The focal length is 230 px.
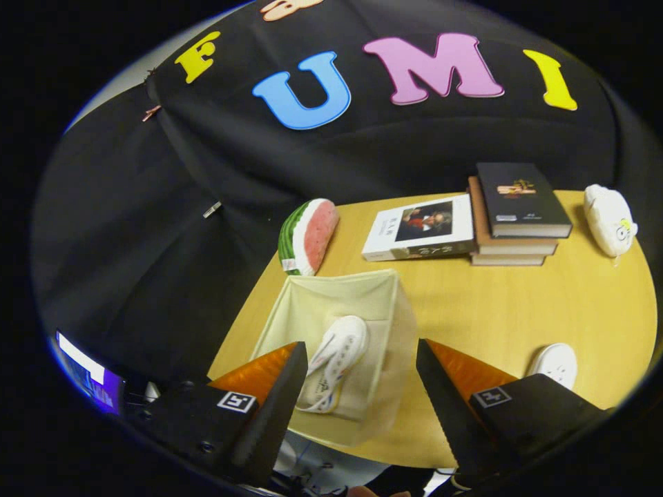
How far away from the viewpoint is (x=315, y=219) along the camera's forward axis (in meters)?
0.623

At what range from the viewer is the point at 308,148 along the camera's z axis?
2.420ft

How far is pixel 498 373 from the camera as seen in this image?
7.4 centimetres

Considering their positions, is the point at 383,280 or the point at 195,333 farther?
the point at 195,333

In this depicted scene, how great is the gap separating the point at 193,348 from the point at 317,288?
920 mm

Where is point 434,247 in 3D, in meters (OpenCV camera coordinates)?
(0.209, -0.004, 0.430)

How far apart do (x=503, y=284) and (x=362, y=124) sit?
641mm

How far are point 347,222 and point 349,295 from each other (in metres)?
0.421

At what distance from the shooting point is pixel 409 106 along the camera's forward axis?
1.675 ft

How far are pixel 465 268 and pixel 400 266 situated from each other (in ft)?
0.495

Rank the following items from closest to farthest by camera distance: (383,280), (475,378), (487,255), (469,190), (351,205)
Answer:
(475,378) < (383,280) < (487,255) < (469,190) < (351,205)

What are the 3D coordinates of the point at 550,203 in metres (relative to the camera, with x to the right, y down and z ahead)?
(0.418, -0.111, 0.275)

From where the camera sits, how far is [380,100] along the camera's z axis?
52.4cm

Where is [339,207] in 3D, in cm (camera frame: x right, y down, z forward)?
(2.7, -17.8, 84.1)

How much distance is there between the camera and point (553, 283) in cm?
27.4

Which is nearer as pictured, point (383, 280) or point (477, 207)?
point (383, 280)

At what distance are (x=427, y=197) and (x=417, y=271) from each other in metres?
0.331

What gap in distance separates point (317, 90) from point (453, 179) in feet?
1.847

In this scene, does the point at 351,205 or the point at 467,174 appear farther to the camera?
the point at 351,205

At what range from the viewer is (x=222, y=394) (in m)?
0.071

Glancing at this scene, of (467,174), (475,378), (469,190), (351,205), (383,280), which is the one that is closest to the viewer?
(475,378)

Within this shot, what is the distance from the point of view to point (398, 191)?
759mm

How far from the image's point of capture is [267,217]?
105.9cm
